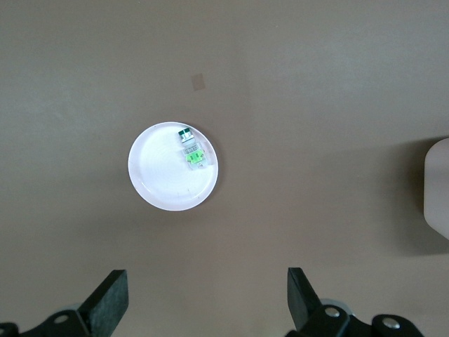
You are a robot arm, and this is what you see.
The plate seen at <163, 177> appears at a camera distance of fifty-eight centimetres.
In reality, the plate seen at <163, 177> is nineteen centimetres wide.
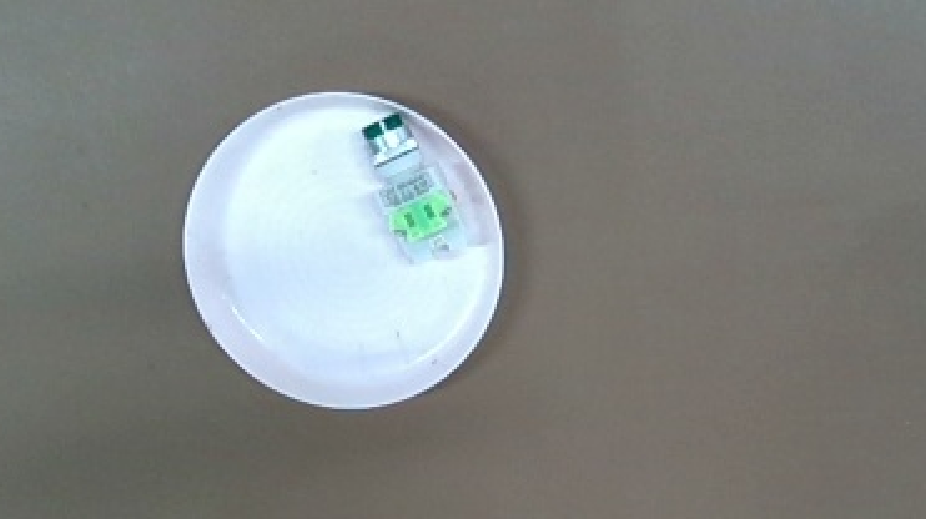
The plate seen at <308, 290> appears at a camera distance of fifty-eight centimetres.
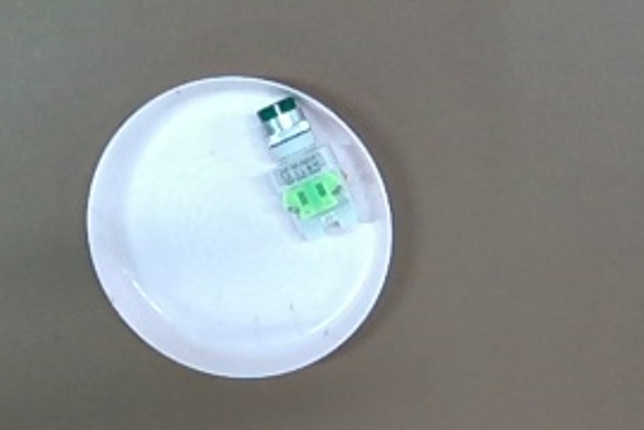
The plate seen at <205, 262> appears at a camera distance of fifty-eight centimetres.
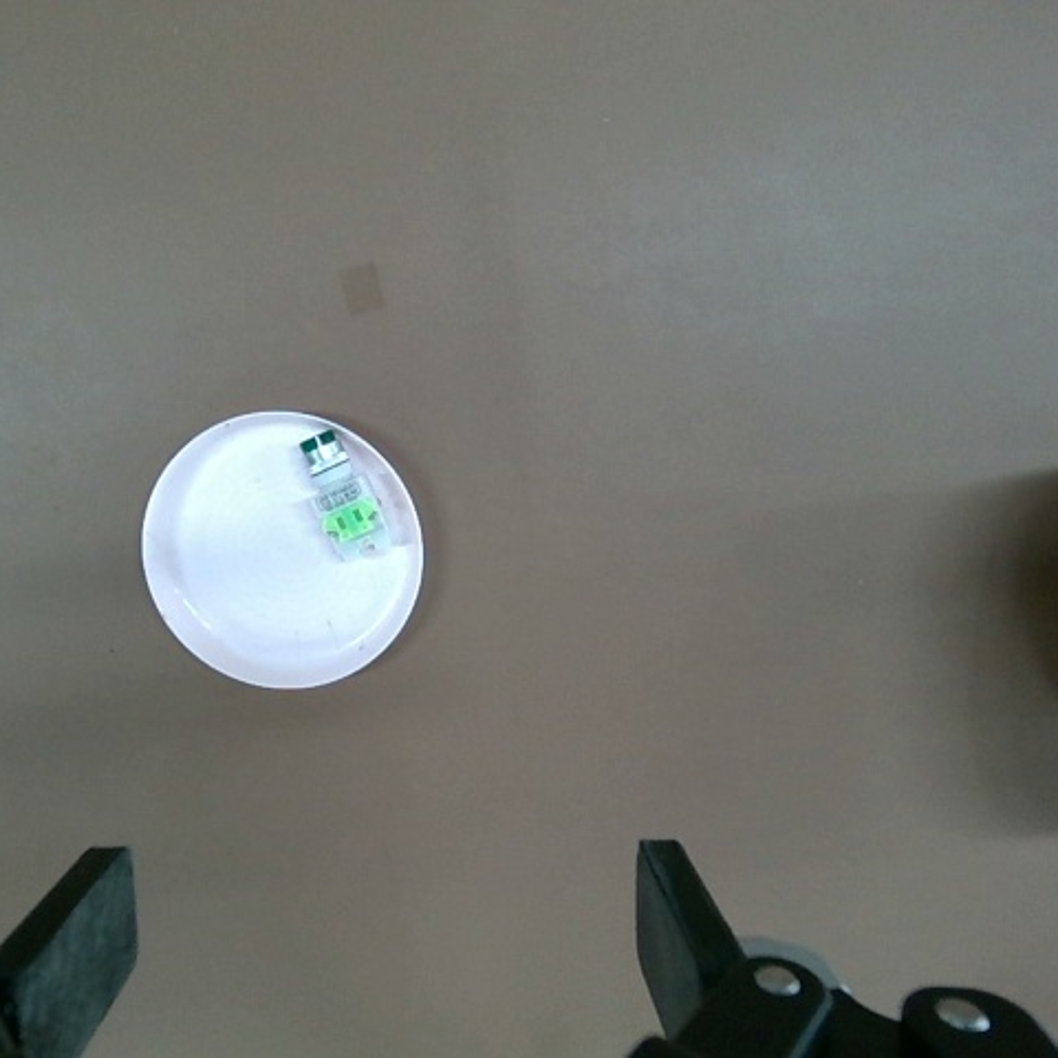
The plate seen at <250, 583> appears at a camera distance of fifty-eight centimetres.
